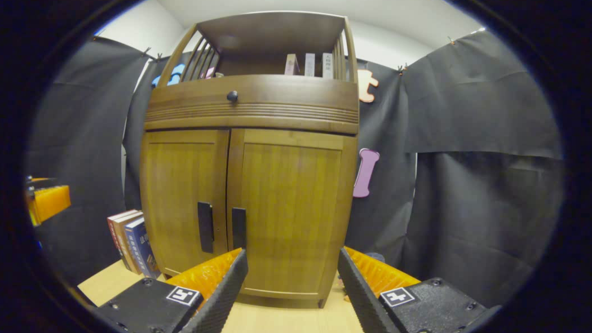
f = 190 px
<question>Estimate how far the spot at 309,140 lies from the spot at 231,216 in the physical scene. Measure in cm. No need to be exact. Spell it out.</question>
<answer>twenty-six centimetres</answer>
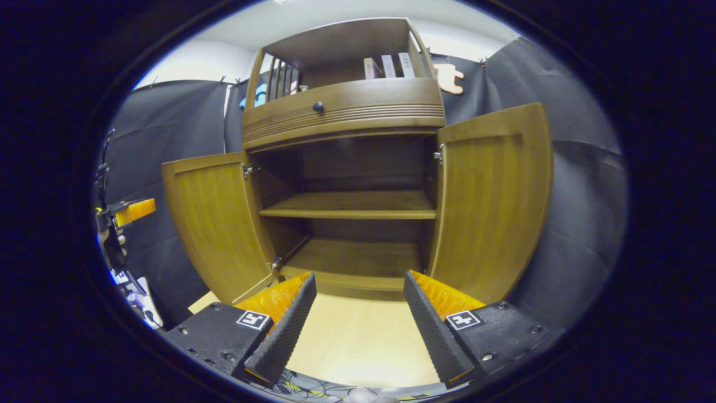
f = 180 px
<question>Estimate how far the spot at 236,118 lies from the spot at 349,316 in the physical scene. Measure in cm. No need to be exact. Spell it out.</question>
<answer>one hundred twenty-nine centimetres</answer>
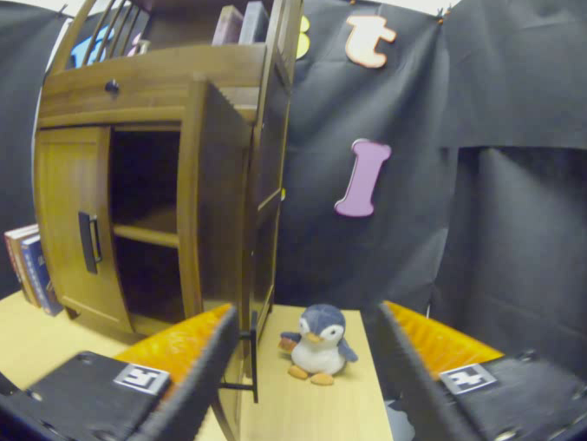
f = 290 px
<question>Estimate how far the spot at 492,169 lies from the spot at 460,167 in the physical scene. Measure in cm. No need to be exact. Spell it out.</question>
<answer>twenty-four centimetres</answer>
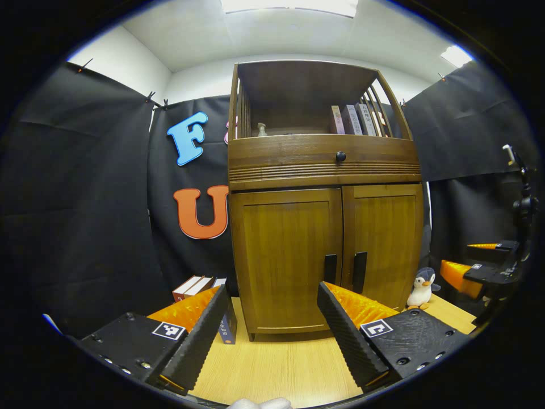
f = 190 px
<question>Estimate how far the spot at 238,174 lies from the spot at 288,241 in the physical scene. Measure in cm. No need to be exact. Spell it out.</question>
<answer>twenty-two centimetres</answer>
